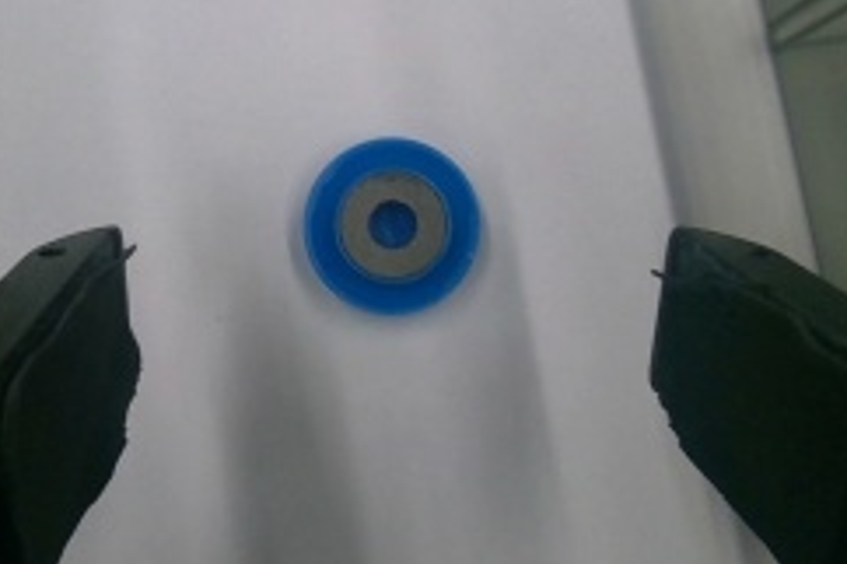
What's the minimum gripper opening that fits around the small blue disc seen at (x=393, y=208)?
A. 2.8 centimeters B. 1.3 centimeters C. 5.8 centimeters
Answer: A
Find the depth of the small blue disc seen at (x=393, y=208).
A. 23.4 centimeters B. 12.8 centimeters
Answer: B
